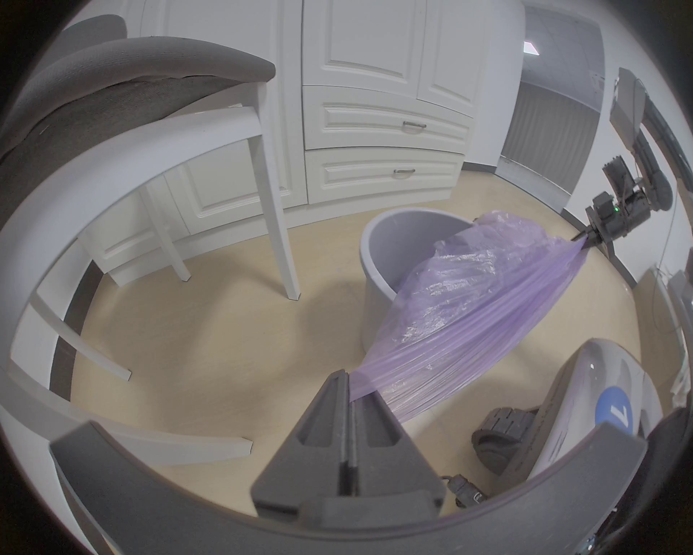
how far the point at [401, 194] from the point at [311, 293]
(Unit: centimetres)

60.6 cm.

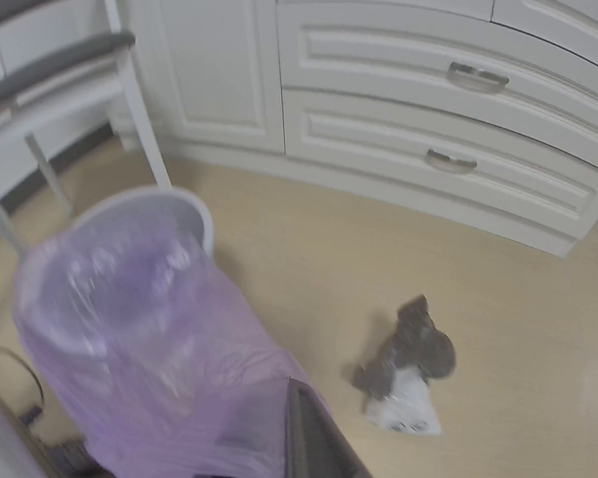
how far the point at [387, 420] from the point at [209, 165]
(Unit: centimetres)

82.9 cm.

